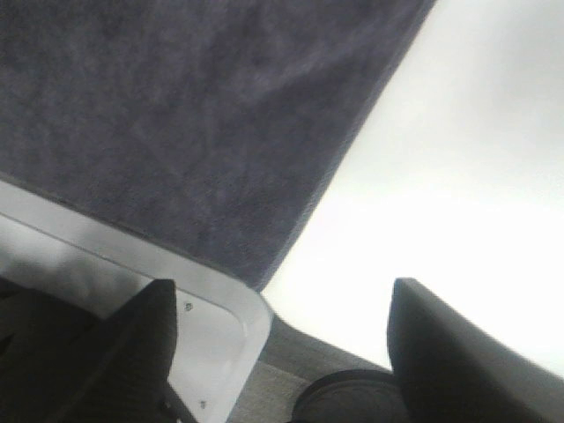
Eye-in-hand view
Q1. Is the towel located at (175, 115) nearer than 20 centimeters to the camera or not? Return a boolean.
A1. false

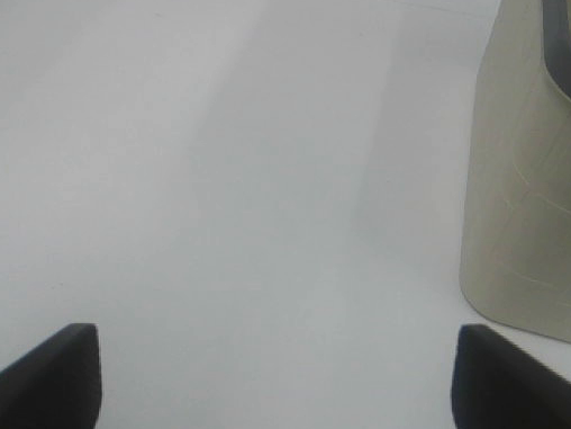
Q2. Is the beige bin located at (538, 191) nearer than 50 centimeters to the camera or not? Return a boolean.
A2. true

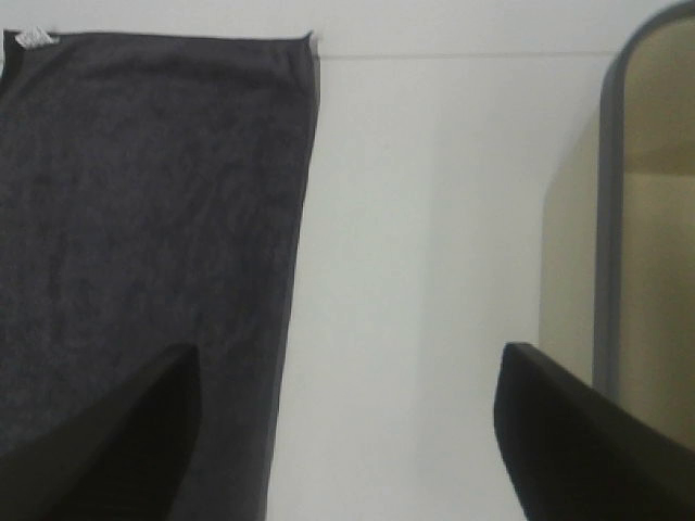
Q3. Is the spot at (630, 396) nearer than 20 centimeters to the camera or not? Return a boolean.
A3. false

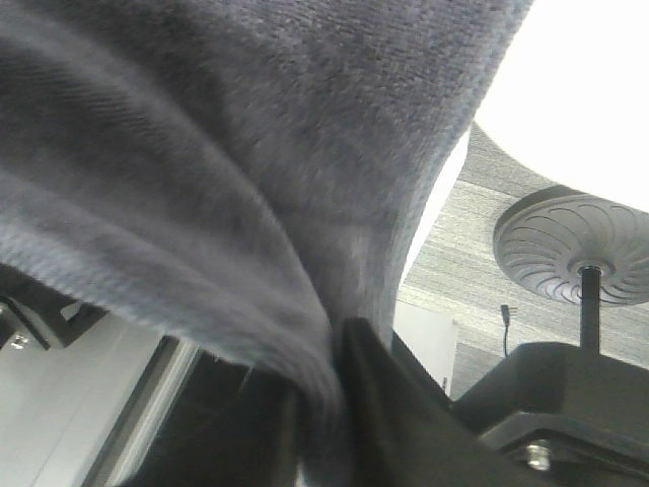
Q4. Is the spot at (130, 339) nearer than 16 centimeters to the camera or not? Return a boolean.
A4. false

